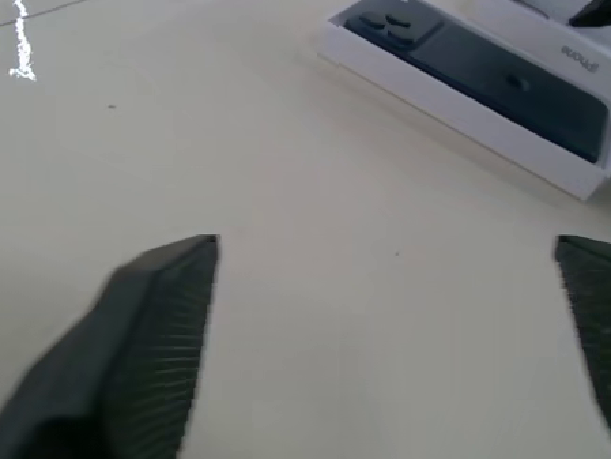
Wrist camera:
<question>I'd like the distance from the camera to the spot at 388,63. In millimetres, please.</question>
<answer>283 mm</answer>
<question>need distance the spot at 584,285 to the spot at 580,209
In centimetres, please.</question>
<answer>21.7 cm</answer>
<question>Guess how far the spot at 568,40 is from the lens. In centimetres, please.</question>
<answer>36.1 cm</answer>
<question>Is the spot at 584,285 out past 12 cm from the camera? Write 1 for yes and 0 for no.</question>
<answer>0</answer>
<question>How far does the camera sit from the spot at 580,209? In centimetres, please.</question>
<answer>28.1 cm</answer>
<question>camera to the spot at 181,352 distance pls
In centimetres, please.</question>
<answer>8.1 cm</answer>
